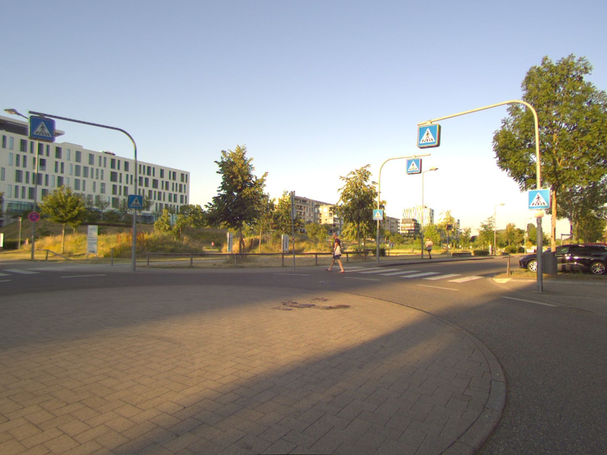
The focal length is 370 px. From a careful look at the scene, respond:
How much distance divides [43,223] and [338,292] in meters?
74.5

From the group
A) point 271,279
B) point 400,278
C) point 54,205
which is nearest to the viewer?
point 271,279

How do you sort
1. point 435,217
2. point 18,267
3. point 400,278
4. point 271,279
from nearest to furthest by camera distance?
1. point 271,279
2. point 400,278
3. point 18,267
4. point 435,217

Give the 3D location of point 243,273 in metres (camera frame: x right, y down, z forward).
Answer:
(-2.35, 1.72, 14.53)

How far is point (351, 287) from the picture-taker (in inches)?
417

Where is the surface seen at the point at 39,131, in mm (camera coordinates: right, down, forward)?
(-9999, -3488, 13902)

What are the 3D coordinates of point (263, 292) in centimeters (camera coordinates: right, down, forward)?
(-100, 157, 928)

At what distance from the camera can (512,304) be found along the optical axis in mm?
8738

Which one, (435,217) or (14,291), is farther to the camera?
(435,217)

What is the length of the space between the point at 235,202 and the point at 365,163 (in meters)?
10.6

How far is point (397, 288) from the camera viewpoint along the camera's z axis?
10.9 metres

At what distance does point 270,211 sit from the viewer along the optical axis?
39.8 m

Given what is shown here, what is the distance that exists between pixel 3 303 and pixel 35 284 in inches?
128

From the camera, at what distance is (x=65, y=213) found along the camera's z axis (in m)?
27.8

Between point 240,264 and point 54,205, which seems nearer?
point 240,264

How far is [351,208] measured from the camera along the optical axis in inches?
1079

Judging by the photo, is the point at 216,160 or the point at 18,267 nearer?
the point at 18,267

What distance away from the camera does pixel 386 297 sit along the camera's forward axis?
8786mm

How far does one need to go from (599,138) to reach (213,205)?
18742mm

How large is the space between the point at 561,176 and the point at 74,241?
3710cm

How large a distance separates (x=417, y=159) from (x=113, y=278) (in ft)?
54.0

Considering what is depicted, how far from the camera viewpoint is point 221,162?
22.0 metres

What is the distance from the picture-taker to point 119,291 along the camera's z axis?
30.6ft
